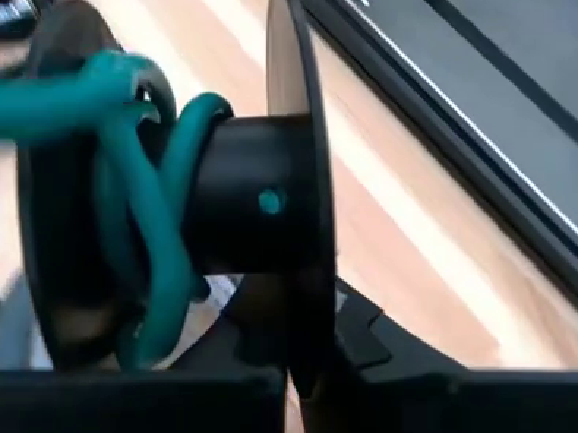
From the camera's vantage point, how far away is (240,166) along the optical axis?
8.6 cm

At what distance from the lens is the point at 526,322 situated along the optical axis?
0.276 metres

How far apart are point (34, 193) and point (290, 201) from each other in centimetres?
4.3

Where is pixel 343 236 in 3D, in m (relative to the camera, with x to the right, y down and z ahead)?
(0.030, 0.011, 0.275)

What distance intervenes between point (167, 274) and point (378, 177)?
231 millimetres

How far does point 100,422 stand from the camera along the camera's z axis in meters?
0.034

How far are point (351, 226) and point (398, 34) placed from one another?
54.26 inches

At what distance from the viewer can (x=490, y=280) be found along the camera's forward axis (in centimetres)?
28.2

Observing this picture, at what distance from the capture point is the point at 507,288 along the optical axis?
28.2 cm

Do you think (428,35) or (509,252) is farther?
(428,35)

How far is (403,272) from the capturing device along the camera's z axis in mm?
273

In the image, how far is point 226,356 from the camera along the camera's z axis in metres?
0.062

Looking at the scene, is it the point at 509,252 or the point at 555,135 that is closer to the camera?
the point at 509,252

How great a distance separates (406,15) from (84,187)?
5.391ft

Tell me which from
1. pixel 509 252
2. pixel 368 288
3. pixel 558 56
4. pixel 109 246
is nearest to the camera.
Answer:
pixel 109 246

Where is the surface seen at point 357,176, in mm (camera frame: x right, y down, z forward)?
(41, -25, 293)

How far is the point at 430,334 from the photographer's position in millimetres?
262
